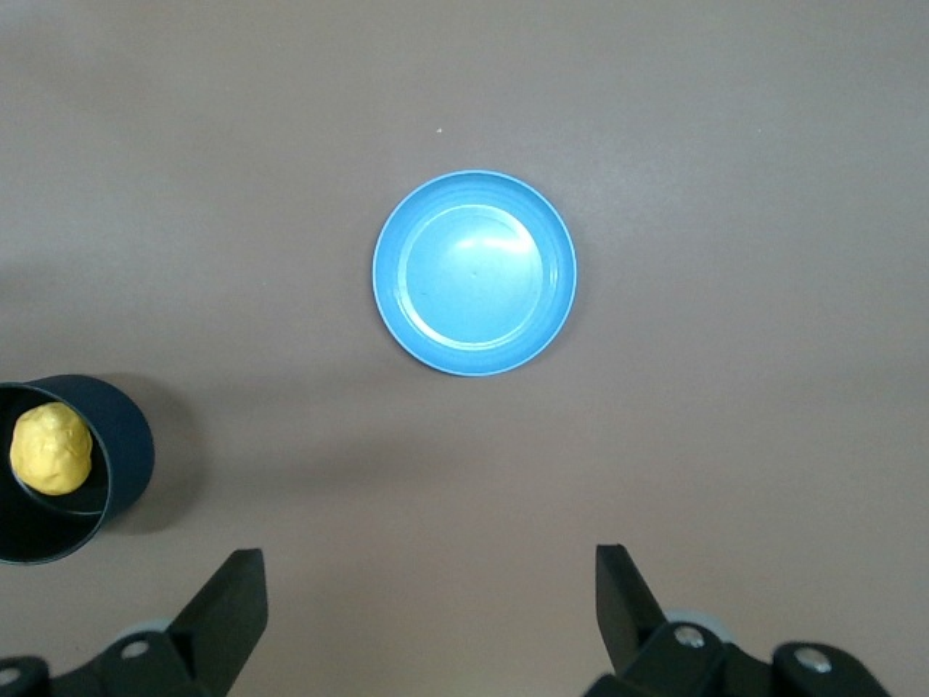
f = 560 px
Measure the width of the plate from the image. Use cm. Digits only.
19.6
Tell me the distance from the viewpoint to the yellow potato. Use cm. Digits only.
53.5
